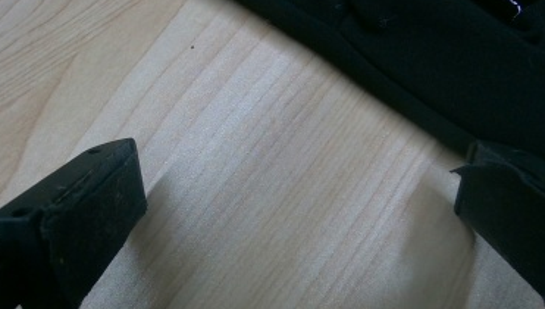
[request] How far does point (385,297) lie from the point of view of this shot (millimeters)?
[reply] 85 mm
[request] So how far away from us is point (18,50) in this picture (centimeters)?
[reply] 11.7 cm
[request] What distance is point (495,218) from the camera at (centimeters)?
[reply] 7.2 cm
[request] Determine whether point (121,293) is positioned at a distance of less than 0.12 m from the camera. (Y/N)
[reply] Y
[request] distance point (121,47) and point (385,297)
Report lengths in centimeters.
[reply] 12.1 cm
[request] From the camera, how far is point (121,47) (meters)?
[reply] 0.118 m
